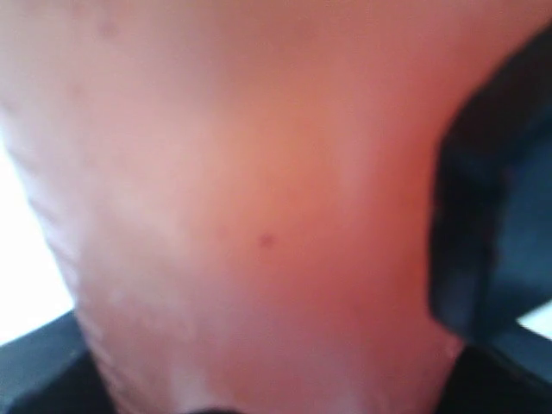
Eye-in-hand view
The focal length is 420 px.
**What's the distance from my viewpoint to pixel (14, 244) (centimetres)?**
Approximately 26.9 cm.

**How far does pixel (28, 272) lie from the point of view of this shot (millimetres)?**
Looks like 251 mm.

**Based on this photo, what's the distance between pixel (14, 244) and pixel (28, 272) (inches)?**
My estimate is 1.2 in.

